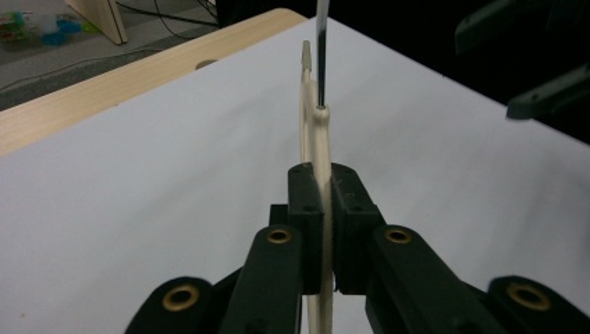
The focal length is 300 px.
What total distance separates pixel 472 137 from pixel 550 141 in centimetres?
11.1

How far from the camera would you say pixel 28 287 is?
224mm

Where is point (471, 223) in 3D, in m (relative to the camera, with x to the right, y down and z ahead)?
(0.180, 0.057, 0.308)

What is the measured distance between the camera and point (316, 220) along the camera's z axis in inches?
3.07

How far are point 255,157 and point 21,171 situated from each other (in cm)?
22.1

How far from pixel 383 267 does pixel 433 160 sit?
0.327 meters

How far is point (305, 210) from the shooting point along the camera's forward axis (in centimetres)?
8.0

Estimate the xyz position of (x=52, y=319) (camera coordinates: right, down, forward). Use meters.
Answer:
(-0.173, 0.108, 0.214)

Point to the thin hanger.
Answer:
[320, 139]

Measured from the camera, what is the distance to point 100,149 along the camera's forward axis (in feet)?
1.019

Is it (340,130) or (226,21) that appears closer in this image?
(340,130)

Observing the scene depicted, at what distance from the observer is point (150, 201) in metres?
0.281

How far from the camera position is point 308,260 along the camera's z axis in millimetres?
79

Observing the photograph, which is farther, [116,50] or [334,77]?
[116,50]

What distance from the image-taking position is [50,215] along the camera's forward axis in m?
0.261

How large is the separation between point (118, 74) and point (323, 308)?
45.4 centimetres

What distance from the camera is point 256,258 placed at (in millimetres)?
64
